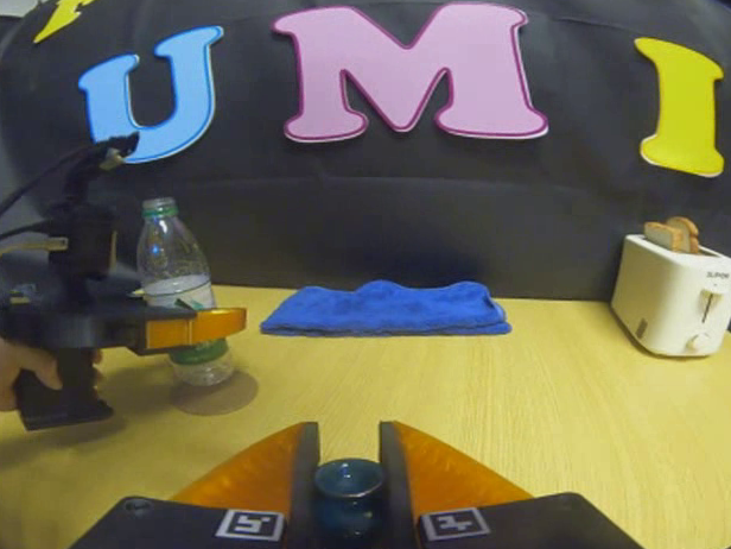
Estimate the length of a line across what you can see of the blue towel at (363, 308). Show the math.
Physical span ≈ 34.2 cm
Edges: (278, 308), (501, 308)
Span in the image = 501 - 278 = 223 px
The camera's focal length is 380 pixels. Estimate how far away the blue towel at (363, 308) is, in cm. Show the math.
Depth = focal length · physical span / span in the image = 380 · 34.2 / 223 = 58.3 cm
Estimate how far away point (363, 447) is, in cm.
31.2
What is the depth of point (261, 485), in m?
0.091
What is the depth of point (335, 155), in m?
0.540
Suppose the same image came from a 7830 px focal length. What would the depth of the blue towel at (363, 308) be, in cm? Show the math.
Depth = focal length · physical span / span in the image = 7830 · 34.2 / 223 = 1200.8 cm
